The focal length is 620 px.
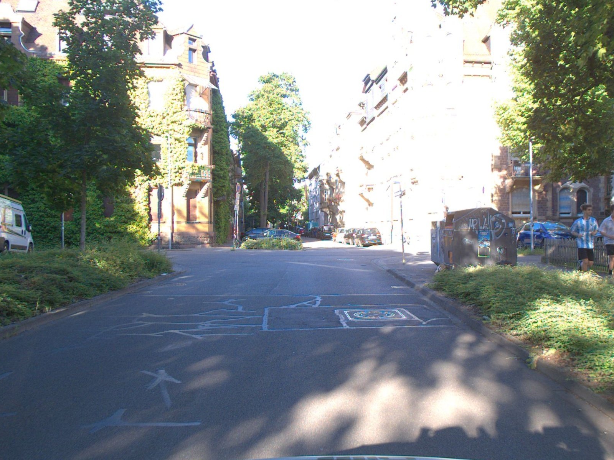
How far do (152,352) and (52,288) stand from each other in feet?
15.4

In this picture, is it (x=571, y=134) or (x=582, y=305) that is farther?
(x=571, y=134)

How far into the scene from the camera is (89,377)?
669cm

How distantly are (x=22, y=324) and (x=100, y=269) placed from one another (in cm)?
478

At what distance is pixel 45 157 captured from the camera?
16.0 m

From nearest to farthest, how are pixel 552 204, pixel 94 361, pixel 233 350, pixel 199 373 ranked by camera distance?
pixel 199 373 → pixel 94 361 → pixel 233 350 → pixel 552 204

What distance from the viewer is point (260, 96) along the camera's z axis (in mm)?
65901

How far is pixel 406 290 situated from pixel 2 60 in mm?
9402

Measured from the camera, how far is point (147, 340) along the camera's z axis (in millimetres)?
8623

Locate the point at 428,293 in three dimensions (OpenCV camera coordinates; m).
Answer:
(2.72, 1.36, 13.82)

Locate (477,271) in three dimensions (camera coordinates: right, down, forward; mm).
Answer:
(3619, 835, 13049)

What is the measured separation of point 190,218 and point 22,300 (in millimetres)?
31435

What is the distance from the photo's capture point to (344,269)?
69.7 feet

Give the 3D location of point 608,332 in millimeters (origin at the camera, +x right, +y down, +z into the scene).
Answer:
(3115, 1011, 6277)

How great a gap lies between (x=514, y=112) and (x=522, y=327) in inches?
817

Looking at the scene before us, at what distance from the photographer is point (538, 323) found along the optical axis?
765 centimetres

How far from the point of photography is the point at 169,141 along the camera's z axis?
40.3 meters

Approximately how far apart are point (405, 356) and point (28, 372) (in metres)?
4.28

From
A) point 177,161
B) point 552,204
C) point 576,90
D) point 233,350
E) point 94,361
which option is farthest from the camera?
point 552,204

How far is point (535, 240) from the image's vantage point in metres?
29.9

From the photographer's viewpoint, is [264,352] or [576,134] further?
[576,134]

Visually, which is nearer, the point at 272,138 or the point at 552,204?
the point at 552,204

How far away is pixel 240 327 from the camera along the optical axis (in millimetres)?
9601
